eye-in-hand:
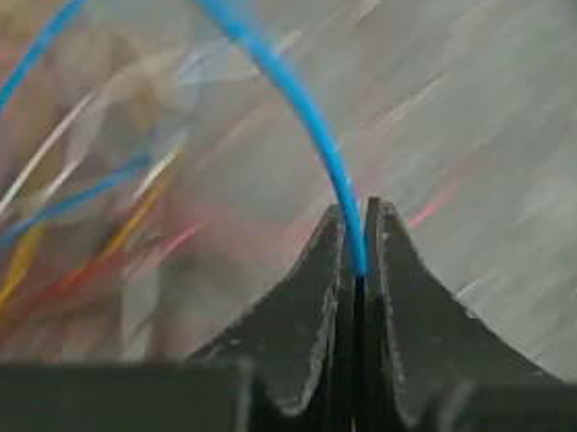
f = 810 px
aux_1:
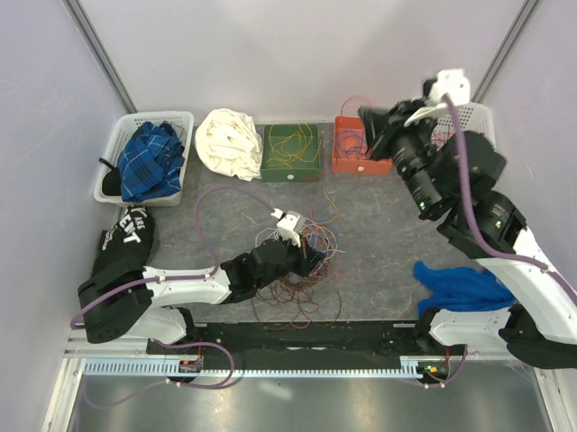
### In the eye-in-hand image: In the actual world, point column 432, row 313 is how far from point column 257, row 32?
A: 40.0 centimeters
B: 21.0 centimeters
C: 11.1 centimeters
B

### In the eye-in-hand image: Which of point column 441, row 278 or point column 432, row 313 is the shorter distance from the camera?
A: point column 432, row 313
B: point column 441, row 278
A

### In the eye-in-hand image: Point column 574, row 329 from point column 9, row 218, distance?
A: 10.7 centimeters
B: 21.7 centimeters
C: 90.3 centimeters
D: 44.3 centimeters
B

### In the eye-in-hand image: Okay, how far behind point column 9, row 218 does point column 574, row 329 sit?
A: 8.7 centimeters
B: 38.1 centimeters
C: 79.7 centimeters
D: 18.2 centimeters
A

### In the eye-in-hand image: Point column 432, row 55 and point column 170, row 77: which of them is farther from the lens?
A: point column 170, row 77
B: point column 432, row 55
B

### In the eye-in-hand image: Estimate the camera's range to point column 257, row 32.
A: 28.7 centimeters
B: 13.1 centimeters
A

